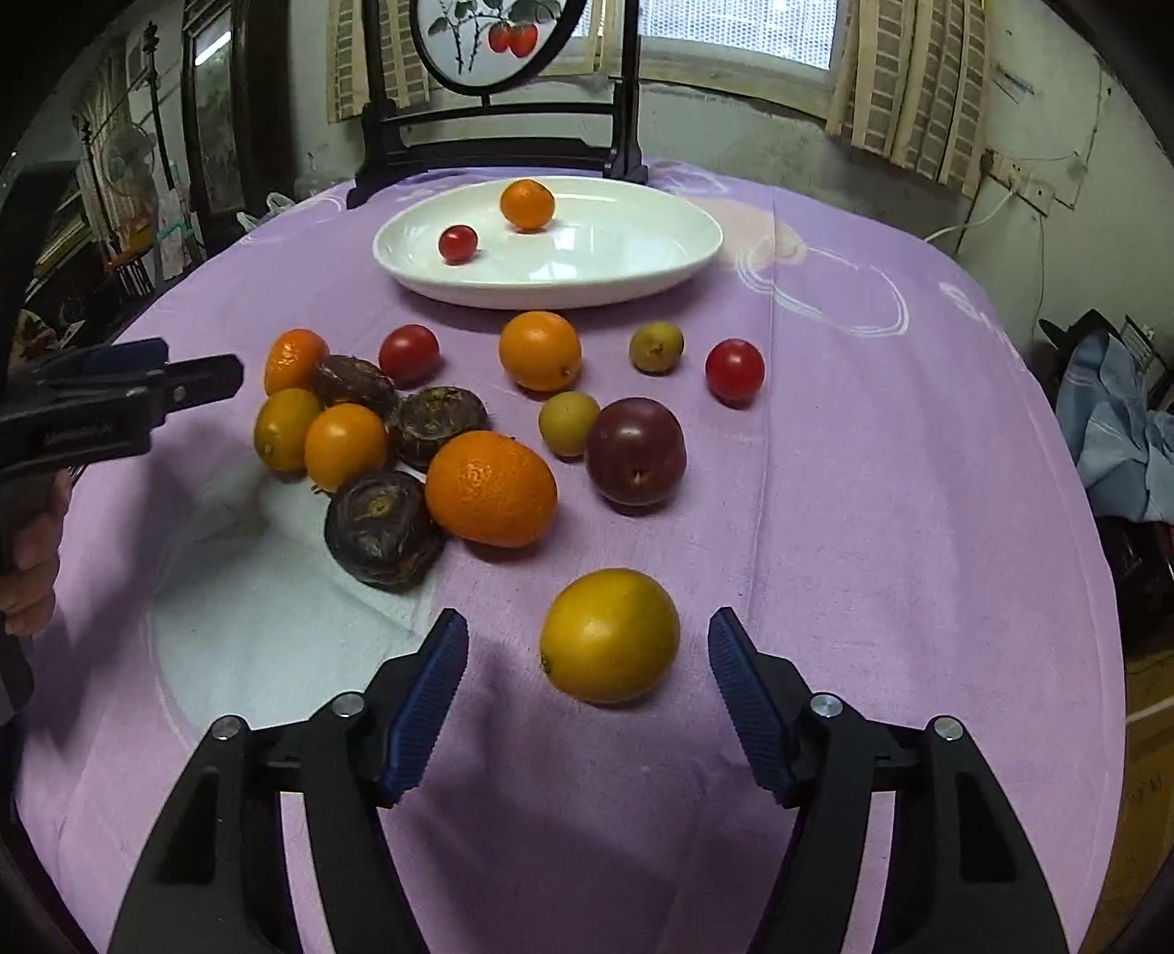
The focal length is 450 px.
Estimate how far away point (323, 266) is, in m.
0.31
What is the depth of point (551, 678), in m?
0.12
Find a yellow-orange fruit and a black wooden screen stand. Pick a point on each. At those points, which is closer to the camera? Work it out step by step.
Yellow-orange fruit: at (608, 635), depth ≈ 11.1 cm
Black wooden screen stand: at (499, 147), depth ≈ 41.0 cm
Depths: 11.1 < 41.0
Closer to the camera: yellow-orange fruit
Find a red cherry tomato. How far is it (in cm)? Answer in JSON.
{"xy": [458, 243], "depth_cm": 27.2}
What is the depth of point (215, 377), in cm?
12.9
